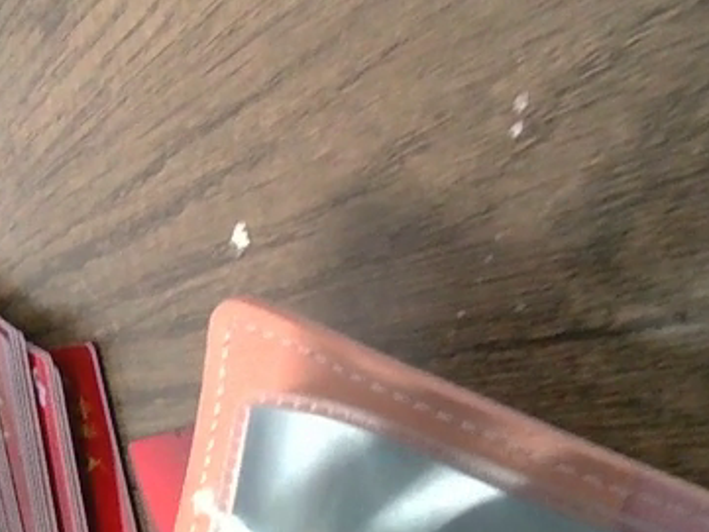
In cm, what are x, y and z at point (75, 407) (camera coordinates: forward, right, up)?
(19.8, -7.4, -3.7)

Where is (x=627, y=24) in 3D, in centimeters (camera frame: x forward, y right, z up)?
(8.8, 3.0, 2.7)

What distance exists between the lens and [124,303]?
17.8 centimetres

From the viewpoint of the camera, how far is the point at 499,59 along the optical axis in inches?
3.94

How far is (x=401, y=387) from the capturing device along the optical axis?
0.09 m

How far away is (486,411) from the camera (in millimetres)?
91

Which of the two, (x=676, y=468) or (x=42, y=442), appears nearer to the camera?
(x=676, y=468)

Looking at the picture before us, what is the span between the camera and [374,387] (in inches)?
3.72

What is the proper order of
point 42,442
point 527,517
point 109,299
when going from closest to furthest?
point 527,517
point 109,299
point 42,442

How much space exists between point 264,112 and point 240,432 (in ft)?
0.19

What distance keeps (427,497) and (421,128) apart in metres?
0.05

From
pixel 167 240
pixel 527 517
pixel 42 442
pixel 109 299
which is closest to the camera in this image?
pixel 527 517

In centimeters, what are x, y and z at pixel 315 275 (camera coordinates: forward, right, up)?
(13.0, -0.7, -0.2)

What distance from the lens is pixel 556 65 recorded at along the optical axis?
9.5cm

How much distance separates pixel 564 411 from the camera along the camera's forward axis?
99 millimetres

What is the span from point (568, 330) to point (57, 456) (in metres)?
0.15

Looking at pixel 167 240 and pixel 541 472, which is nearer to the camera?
pixel 541 472

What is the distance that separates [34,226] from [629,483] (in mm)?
176

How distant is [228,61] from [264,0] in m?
0.01

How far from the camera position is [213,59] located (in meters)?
0.14

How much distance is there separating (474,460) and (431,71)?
5.3 centimetres

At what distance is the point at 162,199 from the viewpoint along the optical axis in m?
0.16

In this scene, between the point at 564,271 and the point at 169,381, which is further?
the point at 169,381
